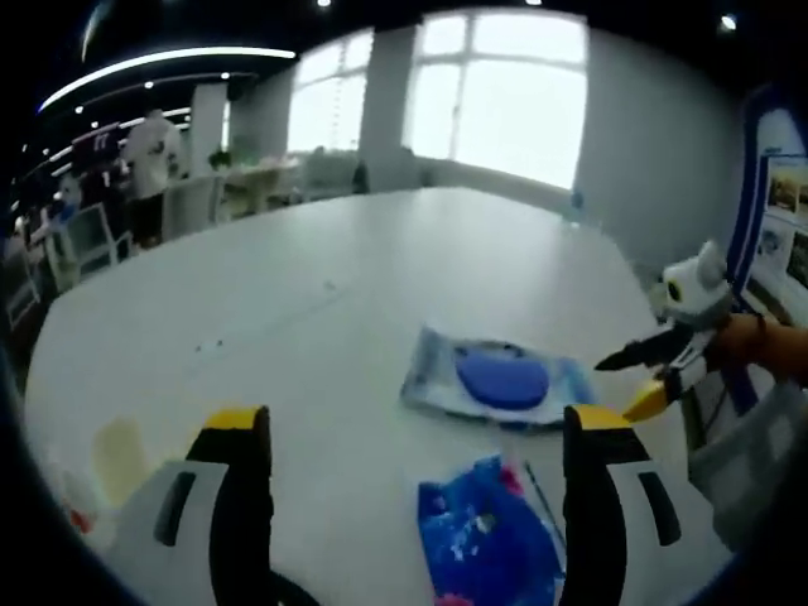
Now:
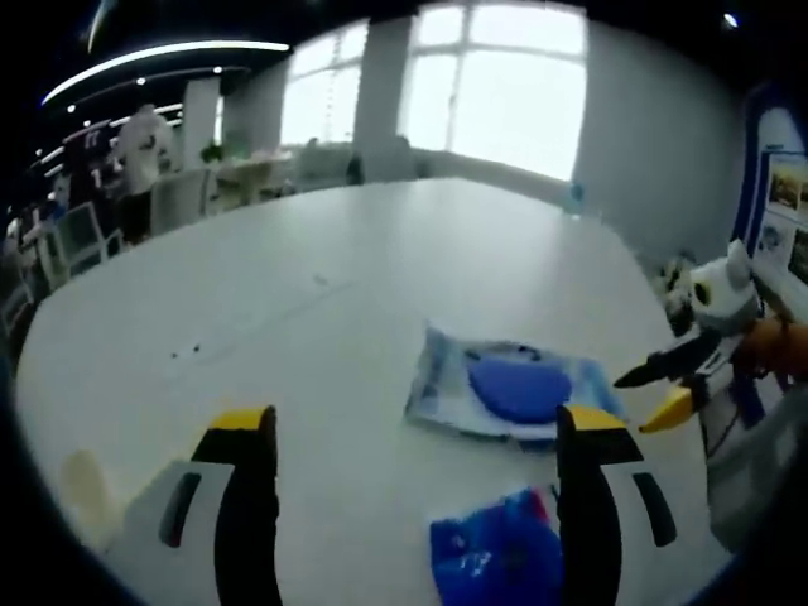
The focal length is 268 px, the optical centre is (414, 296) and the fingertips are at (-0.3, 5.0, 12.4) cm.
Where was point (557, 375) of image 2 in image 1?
[537, 370]
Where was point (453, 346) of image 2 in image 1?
[445, 343]
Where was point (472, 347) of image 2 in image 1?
[462, 344]
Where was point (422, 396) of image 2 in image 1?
[415, 383]
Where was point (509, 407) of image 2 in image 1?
[491, 395]
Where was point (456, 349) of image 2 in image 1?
[447, 345]
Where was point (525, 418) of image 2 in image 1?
[506, 404]
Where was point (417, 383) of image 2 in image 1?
[411, 372]
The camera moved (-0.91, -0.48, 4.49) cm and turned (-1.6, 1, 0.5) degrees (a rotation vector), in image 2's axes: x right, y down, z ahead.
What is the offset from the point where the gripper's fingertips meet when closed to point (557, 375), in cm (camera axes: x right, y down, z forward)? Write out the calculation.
Match in image 1: (537, 370)
Lens distortion: too large to triangulate
Depth by eye ~ 24.4 cm
Right of the camera ~ 15.0 cm
Down from the camera ~ 8.3 cm
From the fingertips = (right, down, depth) - fingertips = (15.0, 8.3, 24.4) - (-0.3, 5.0, 12.4) = (15.3, 3.3, 12.0) cm
Between the fingers? no
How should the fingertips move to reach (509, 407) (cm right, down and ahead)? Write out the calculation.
Match in image 1: (491, 395)
Lens distortion: too large to triangulate
Depth by eye ~ 20.5 cm
Right of the camera ~ 8.1 cm
Down from the camera ~ 9.5 cm
From the fingertips = (right, down, depth) - fingertips = (8.1, 9.5, 20.5) - (-0.3, 5.0, 12.4) = (8.4, 4.5, 8.1) cm
Between the fingers? no
